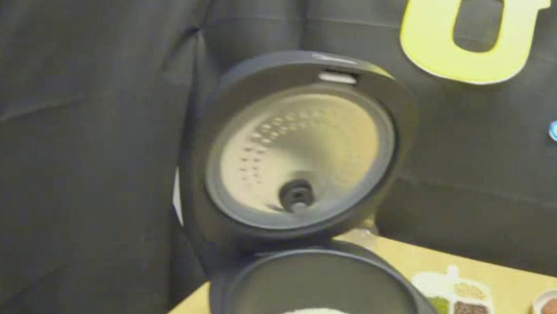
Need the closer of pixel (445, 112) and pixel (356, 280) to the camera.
Pixel (356, 280)
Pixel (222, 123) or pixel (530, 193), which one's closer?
Pixel (222, 123)
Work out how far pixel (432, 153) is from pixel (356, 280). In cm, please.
~50.0 cm
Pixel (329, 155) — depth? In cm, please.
~41.7 cm
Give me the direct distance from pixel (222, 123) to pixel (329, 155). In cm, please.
~15.3 cm
